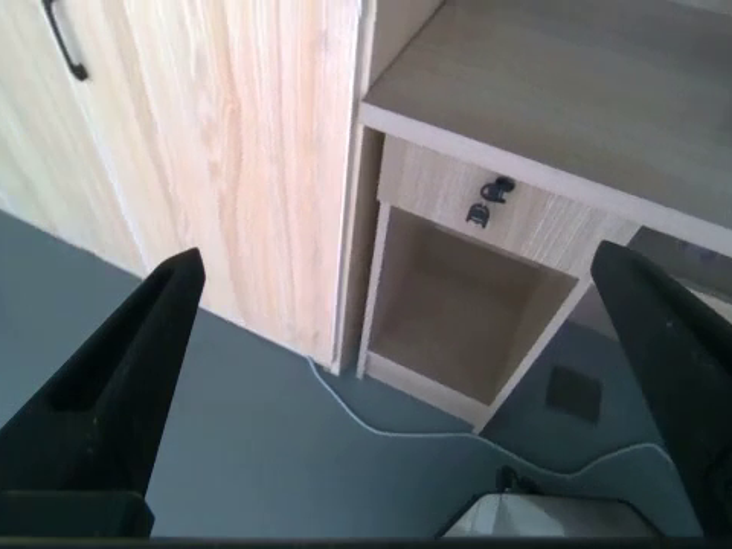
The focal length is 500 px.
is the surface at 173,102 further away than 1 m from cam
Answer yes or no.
no

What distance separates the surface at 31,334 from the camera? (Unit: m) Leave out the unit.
1.132

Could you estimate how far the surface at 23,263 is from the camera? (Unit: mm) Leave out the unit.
1255

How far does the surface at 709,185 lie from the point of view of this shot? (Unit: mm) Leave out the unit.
516

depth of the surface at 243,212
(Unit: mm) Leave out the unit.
778

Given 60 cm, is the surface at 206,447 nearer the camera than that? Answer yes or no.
no

